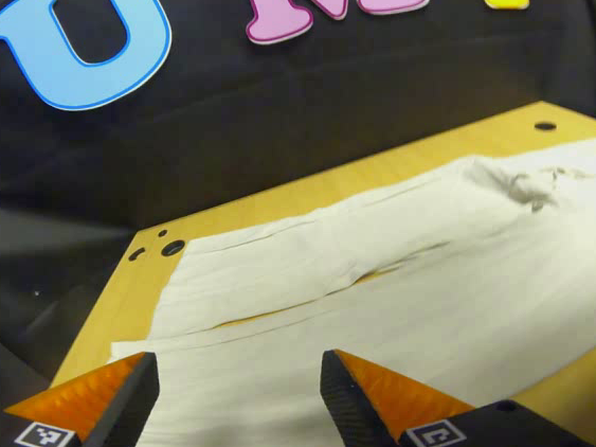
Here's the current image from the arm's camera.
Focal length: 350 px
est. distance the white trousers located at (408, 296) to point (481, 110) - 0.58 m
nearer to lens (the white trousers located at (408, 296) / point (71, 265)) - the white trousers located at (408, 296)
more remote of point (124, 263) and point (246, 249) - point (124, 263)
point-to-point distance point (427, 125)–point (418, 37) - 0.22 m
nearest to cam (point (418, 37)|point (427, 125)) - point (418, 37)
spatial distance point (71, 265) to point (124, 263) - 0.20 m
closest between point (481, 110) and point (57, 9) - point (57, 9)
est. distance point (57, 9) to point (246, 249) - 0.61 m
